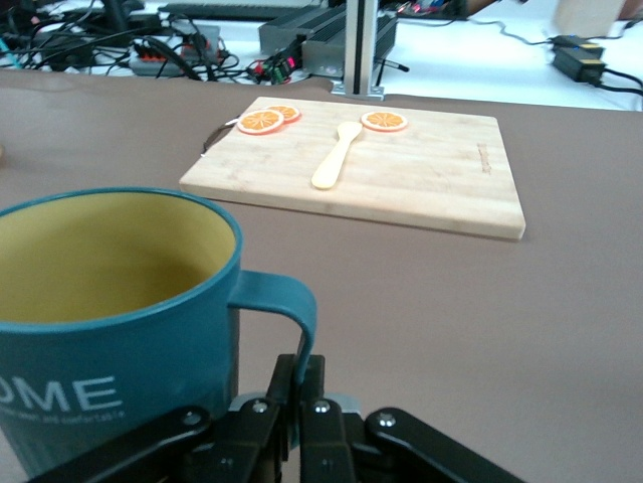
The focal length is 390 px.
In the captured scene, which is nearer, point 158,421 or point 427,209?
point 158,421

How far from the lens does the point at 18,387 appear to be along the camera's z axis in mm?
89

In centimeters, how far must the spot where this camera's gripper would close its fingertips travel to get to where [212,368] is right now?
6.1

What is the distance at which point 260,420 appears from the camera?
0.11 metres

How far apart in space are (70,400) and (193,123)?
0.50 m

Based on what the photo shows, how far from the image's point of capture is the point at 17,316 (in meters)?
0.12

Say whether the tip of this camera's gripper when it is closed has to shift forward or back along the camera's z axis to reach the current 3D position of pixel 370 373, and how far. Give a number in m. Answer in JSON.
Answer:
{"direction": "forward", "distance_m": 0.083}

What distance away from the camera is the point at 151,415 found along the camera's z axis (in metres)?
0.10

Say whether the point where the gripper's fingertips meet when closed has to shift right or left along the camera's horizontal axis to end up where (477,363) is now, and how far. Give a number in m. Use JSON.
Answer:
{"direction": "right", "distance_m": 0.110}

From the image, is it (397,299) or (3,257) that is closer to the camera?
(3,257)

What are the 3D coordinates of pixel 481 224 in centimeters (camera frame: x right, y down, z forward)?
(13.9, -1.8, 34.4)

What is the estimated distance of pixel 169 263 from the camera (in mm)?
146

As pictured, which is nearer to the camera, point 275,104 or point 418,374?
point 418,374

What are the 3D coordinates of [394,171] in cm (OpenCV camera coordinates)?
(7.2, -7.7, 40.3)

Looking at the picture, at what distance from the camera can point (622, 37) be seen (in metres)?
0.91

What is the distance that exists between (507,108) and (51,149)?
2.037 feet

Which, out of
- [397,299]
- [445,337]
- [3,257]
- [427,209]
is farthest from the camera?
[427,209]

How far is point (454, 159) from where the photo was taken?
422 millimetres

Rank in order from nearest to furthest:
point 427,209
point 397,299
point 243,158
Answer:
point 397,299
point 427,209
point 243,158

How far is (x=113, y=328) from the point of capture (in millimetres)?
86

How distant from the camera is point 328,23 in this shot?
767 millimetres

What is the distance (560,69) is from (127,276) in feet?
2.84

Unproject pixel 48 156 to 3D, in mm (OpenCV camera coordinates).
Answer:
(-330, -107, 462)

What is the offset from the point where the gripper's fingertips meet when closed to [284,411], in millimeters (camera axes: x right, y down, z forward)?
(-3, -9, -39)

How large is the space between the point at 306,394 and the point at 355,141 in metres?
0.37

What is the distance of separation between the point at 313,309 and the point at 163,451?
0.06 meters

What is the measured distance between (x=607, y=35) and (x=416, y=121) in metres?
0.78
